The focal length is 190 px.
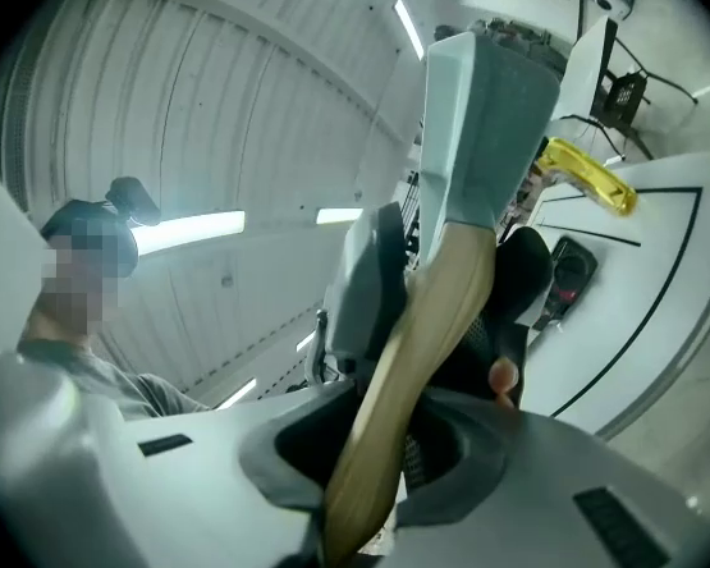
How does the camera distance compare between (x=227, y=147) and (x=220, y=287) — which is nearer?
(x=227, y=147)

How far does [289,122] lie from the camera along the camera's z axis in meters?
1.64

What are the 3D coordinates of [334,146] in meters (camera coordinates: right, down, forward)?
(-0.309, -1.865, 2.342)

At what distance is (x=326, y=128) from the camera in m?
2.06

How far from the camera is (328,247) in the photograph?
347.6 centimetres

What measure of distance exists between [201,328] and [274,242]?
1.35 m

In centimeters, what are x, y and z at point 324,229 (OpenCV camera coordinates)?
(-46.1, -80.5, 283.0)

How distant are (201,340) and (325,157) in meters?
2.76

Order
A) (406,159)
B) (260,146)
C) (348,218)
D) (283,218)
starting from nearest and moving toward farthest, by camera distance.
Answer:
(260,146) → (283,218) → (348,218) → (406,159)

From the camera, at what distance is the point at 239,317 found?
7.976 feet

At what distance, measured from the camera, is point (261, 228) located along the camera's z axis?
2.10m

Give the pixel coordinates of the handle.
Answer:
(412,374)

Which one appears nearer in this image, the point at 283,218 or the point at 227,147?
the point at 227,147

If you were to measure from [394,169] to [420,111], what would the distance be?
55.50 inches

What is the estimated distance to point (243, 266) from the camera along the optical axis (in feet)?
7.03

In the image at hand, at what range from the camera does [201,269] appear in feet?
5.50

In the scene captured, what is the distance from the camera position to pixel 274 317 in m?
3.12

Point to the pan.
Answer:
[482,131]

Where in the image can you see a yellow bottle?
[585, 177]

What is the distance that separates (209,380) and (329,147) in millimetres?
3543
